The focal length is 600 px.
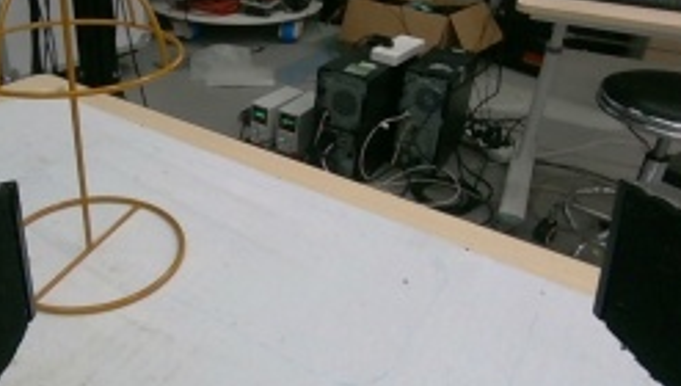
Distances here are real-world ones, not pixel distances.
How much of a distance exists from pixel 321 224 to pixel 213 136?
0.207 m

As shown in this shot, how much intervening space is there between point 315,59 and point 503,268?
2.484m

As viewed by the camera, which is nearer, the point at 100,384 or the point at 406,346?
the point at 100,384

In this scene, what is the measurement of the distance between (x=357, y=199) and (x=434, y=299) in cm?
14.9

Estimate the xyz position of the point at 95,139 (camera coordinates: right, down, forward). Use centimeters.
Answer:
(-28.4, -6.2, 65.9)

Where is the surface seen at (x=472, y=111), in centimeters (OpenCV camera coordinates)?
(48.5, -30.8, 234.6)

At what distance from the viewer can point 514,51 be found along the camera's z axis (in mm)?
2885

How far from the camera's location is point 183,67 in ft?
8.795

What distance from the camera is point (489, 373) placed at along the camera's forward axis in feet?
1.426

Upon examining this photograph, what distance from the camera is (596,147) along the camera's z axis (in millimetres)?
2274

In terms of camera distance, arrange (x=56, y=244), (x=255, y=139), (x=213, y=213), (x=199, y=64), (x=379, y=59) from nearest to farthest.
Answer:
(x=56, y=244), (x=213, y=213), (x=379, y=59), (x=255, y=139), (x=199, y=64)

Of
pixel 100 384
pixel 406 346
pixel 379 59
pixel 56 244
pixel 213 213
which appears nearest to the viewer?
pixel 100 384

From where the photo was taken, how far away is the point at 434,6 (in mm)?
2809

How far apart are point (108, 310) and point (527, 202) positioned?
5.336 feet

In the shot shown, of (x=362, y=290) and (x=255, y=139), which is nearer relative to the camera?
(x=362, y=290)

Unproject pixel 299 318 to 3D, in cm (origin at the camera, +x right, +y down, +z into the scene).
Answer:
(-3.3, 9.4, 45.5)

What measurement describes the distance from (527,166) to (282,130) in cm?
77.3

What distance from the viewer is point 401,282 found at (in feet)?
1.662

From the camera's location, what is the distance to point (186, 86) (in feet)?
8.198

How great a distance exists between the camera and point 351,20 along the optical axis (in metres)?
2.898

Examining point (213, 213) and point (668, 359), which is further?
point (213, 213)

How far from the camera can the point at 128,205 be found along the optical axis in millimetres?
554

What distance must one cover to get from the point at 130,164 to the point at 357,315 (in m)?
0.307
